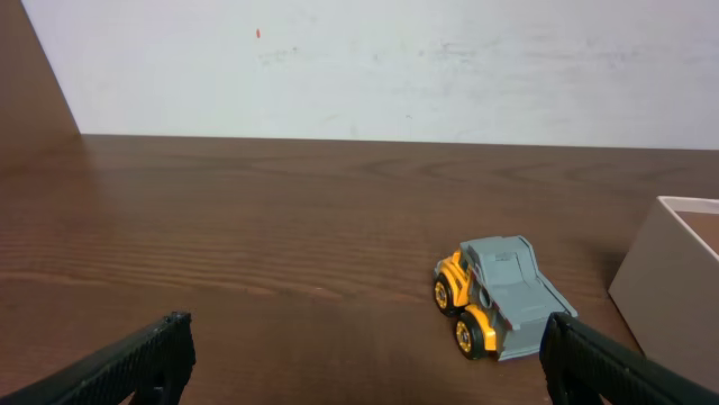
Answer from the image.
fingers to the truck at (x=495, y=293) how far
Give it in cm.
17.8 cm
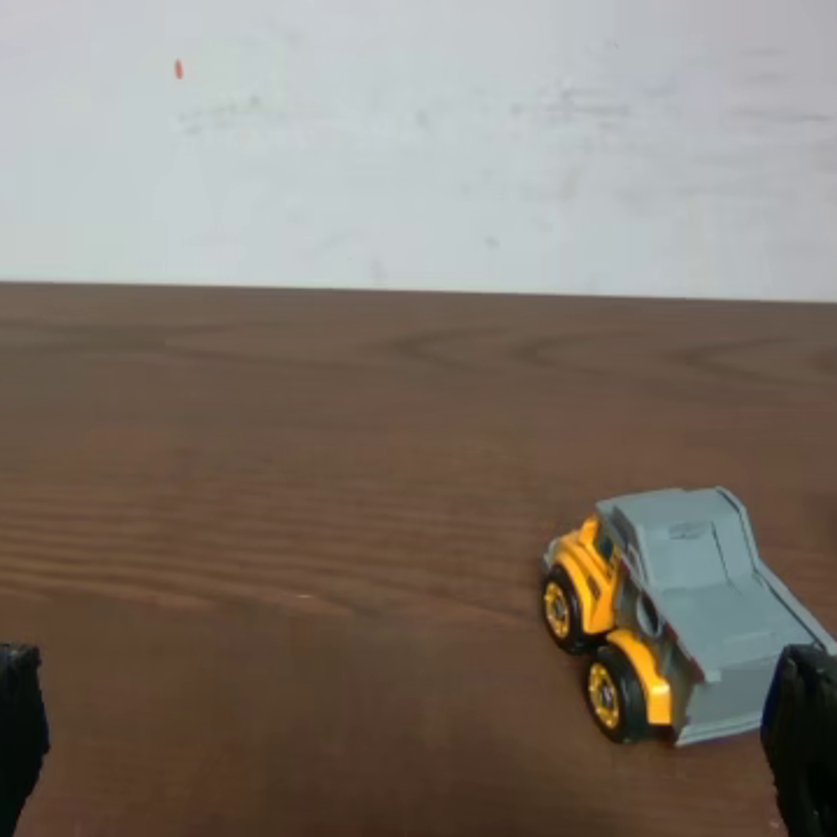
fingers to the truck at (x=680, y=614) how far
Give it in cm.
17.7 cm
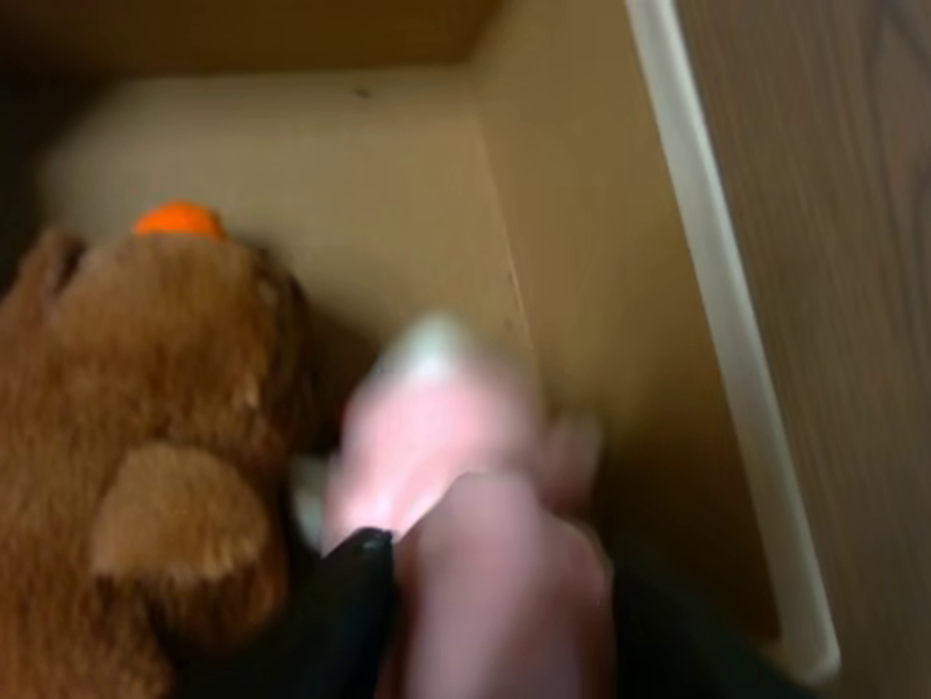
fingers to the brown plush at (x=96, y=433) how far
Give it in cm.
7.2 cm
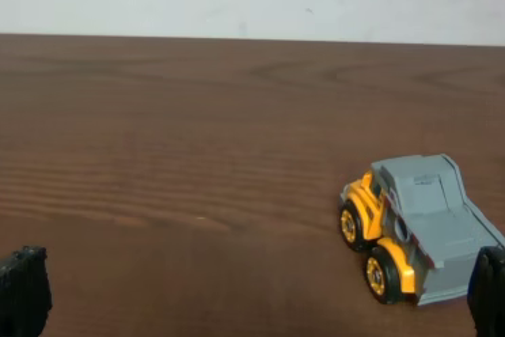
fingers to the truck at (x=420, y=228) how far
Give it in cm.
17.7 cm
